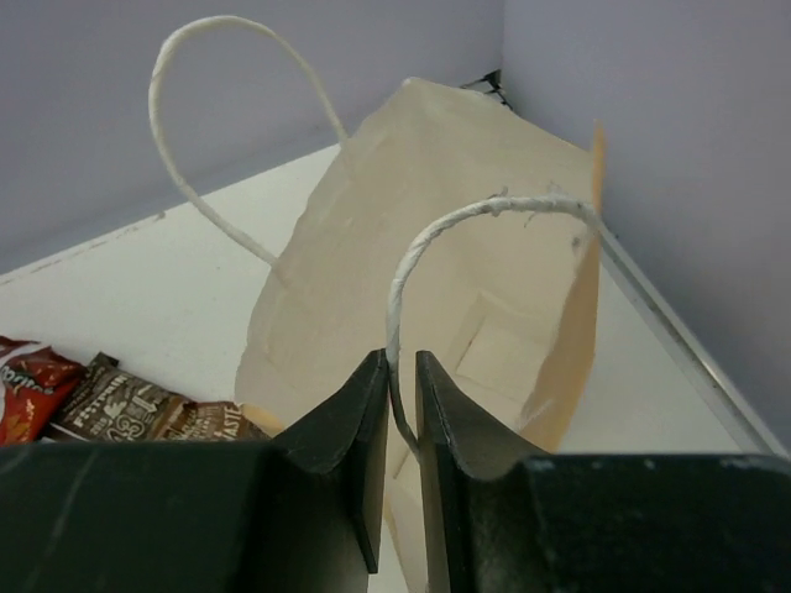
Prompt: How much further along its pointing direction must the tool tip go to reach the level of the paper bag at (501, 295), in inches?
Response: 8.7 inches

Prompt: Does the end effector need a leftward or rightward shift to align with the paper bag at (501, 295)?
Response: right

